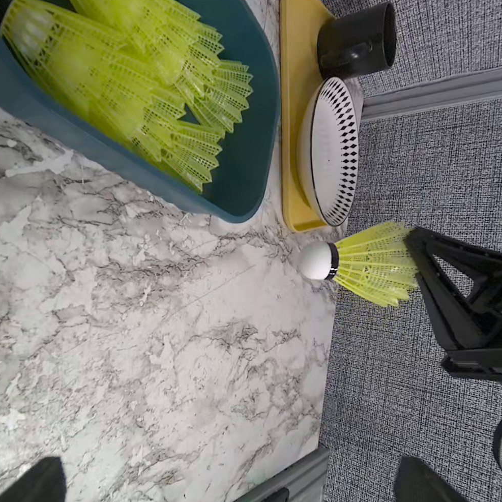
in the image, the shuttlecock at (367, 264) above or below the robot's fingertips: Above.
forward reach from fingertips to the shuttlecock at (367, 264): 16.3 cm.
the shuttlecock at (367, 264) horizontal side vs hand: Right.
